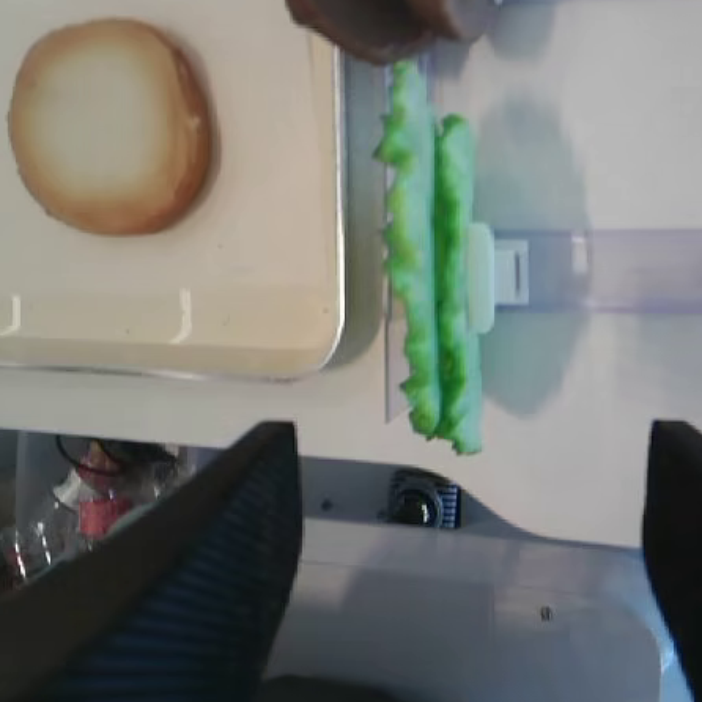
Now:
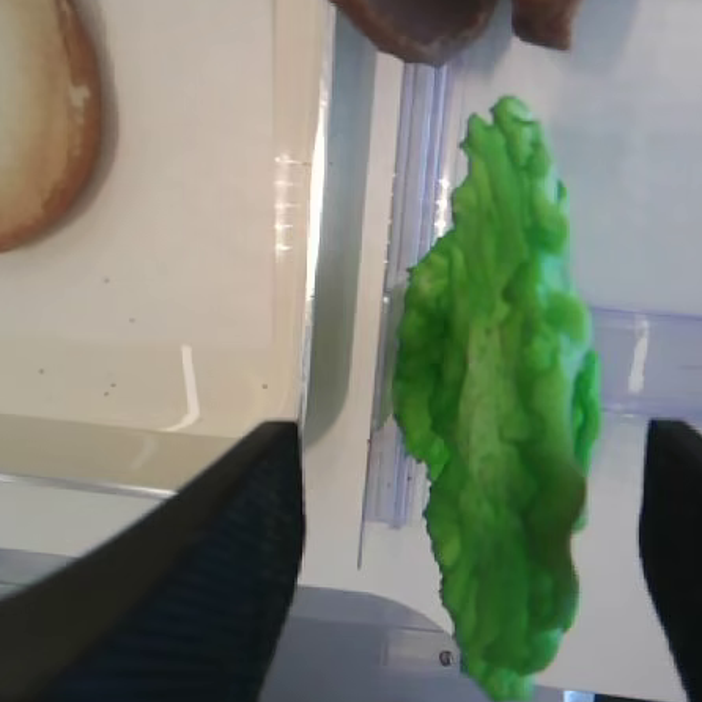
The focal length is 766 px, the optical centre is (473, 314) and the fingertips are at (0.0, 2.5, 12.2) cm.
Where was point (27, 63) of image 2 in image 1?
[159, 107]
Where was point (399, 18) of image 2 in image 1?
[354, 31]
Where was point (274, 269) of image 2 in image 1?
[320, 228]
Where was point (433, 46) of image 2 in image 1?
[387, 50]
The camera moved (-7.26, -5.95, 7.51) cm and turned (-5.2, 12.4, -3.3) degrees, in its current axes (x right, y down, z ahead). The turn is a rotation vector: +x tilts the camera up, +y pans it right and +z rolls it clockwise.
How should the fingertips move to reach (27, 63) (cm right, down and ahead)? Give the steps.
Same point in image 1: (159, 107)
Lens distortion: small
Corrected for the turn = (159, 107) rotated by (5.2, -12.4, 3.3) degrees = (-55, -28)
Disparity in y = -28 - 63 = -91 px
Pixels from centre = -28 - 314 = -342 px
Depth = (focal length × move down - pixels from centre × move ahead) / disparity = (766 × (-5.95) - (-342) × 7.51) / (-91) = (-4557.7 - (-2568.42)) / (-91) = -1989.28 / (-91) = 21.9 cm
Right of the camera ≈ -12.6 cm
Down from the camera ≈ -7.1 cm
From the fingertips = (right, down, depth) - fingertips = (-12.6, -7.1, 21.9) - (0.0, 2.5, 12.2) = (-12.6, -9.6, 9.7) cm
Is that point where the fingertips would close? no
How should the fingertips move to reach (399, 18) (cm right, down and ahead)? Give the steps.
Same point in image 1: (354, 31)
Lens distortion: small
Corrected for the turn = (354, 31) rotated by (5.2, -12.4, 3.3) degrees = (187, -83)
Disparity in x = 187 - 399 = -212 px
Pixels from centre = 187 - 473 = -286 px
Depth = (focal length × move right - pixels from centre × move ahead) / disparity = (766 × (-7.26) - (-286) × 7.51) / (-212) = (-5561.16 - (-2147.86)) / (-212) = -3413.3 / (-212) = 16.1 cm
Right of the camera = (x - centre x) × depth / focal length = (399 - 473) × 16.1 / 766 = -1.6 cm
Down from the camera = (y - centre y) × depth / focal length = (18 - 314) × 16.1 / 766 = -6.2 cm
From the fingertips = (right, down, depth) - fingertips = (-1.6, -6.2, 16.1) - (0.0, 2.5, 12.2) = (-1.6, -8.7, 3.9) cm
Is that point where the fingertips would close? no
